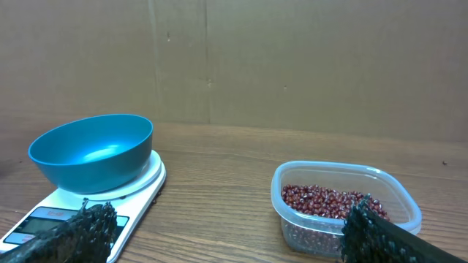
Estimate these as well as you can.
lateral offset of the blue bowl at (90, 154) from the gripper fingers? 25.0 cm to the left
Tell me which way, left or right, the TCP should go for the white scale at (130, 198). left
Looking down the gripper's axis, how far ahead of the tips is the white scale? roughly 20.1 cm
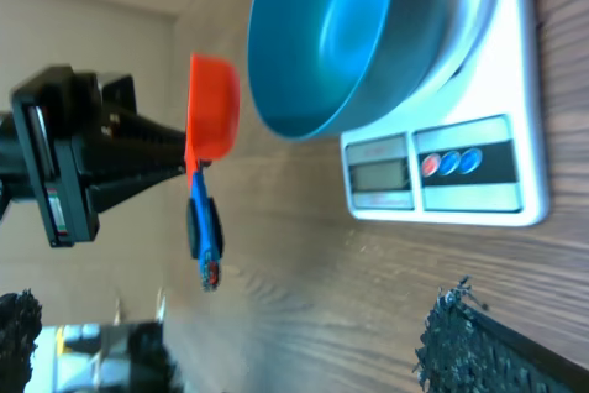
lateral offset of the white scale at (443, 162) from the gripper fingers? 13.3 cm to the right
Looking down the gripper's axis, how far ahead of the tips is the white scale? roughly 16.4 cm
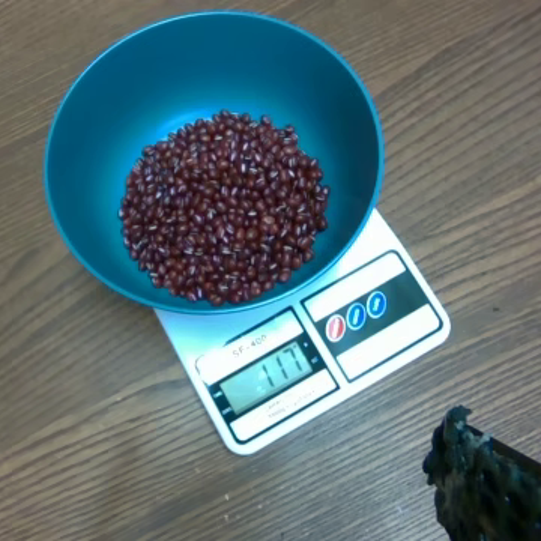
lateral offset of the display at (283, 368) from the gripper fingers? 4.6 cm to the right
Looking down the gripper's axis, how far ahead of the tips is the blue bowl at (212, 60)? roughly 24.2 cm
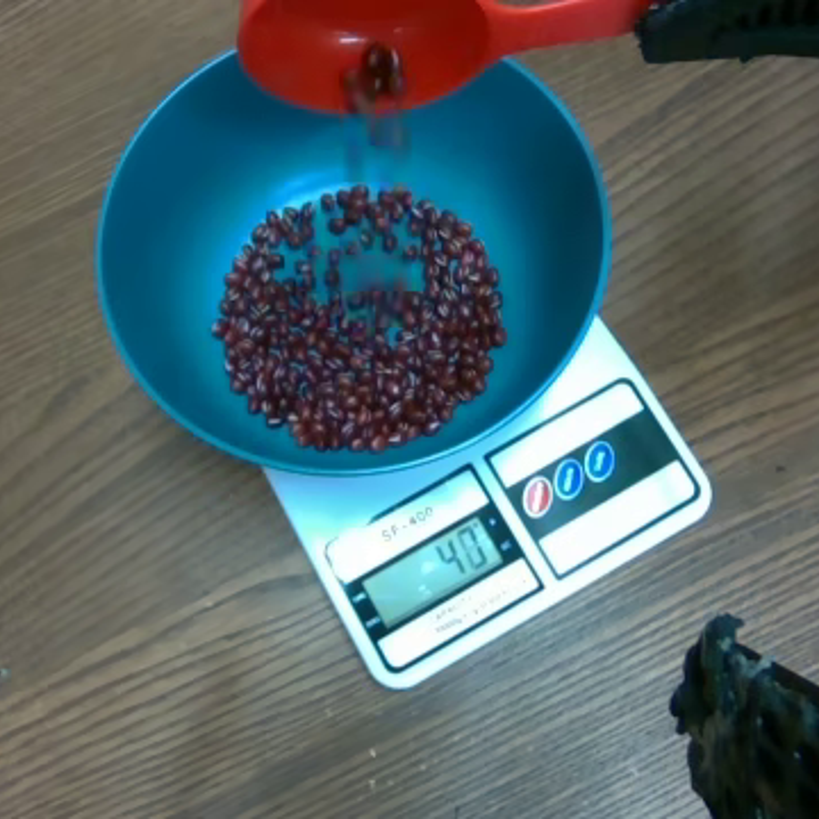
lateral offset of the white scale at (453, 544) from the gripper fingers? 4.4 cm to the right
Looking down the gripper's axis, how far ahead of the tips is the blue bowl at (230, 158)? roughly 23.3 cm
